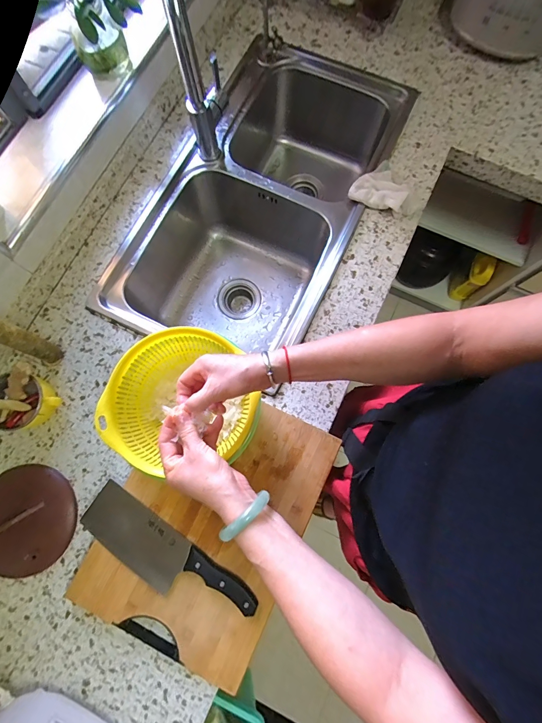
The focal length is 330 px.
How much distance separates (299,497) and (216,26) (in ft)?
3.233

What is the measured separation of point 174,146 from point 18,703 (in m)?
0.975

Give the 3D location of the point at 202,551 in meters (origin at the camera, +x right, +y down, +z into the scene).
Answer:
(-0.106, 0.292, 0.506)

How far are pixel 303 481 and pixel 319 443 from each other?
0.066m

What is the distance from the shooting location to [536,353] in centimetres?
27.0

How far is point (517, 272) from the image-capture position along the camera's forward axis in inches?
39.81

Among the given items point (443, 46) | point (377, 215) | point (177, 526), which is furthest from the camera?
point (443, 46)

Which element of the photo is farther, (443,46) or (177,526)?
(443,46)

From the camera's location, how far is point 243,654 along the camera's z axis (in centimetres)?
48.4

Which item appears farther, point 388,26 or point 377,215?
point 388,26

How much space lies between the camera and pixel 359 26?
74.5cm

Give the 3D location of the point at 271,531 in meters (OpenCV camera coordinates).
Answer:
(0.000, 0.176, 0.340)

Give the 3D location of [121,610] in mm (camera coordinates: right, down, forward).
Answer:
(-223, 373, 492)

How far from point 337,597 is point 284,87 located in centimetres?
97.4

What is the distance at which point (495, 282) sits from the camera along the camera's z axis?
1112 mm

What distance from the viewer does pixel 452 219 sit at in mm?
1024

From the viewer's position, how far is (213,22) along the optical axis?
28.27 inches

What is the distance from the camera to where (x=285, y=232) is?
31.09 inches

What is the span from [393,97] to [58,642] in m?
1.188

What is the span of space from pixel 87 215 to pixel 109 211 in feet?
0.162

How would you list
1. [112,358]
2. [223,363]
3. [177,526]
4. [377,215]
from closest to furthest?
[223,363] → [177,526] → [112,358] → [377,215]

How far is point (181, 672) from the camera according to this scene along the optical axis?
49.8 cm

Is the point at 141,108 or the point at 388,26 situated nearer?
the point at 141,108
